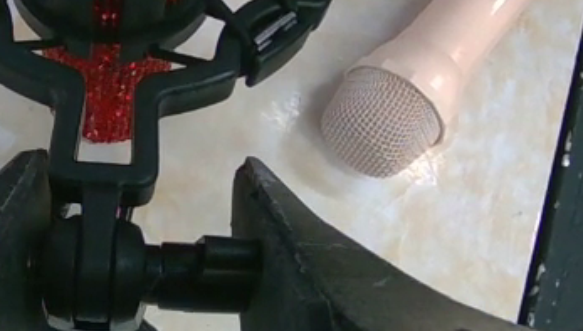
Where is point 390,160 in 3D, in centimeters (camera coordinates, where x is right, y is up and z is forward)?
(3.8, 0.3, 31.3)

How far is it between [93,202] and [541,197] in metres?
0.295

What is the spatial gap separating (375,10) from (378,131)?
84 millimetres

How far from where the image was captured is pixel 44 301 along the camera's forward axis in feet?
0.267

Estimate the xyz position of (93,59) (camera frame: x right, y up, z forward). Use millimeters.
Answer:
(-45, 24, 158)

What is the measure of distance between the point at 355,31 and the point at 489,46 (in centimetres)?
6.0

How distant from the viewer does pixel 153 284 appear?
11.7 cm

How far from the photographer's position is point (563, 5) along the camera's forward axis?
0.399 meters

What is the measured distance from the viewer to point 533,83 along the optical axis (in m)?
0.385

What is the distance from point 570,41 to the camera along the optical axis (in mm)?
396

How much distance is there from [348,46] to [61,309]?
278 mm

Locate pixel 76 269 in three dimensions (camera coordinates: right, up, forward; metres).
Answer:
(-0.034, -0.017, 0.114)

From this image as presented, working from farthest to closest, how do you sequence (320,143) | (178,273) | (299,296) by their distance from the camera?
(320,143), (178,273), (299,296)

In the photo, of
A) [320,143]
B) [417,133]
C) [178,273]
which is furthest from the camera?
[320,143]

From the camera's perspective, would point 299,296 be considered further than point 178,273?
No

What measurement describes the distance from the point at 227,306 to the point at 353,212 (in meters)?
0.259

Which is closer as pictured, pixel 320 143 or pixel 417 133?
pixel 417 133

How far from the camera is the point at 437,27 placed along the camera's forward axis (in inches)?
13.16

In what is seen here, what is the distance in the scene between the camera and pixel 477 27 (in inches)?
13.37

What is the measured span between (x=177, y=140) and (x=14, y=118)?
2.86 inches

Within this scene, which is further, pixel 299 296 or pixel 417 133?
pixel 417 133

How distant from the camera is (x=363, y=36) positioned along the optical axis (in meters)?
0.360

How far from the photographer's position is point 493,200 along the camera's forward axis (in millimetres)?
368
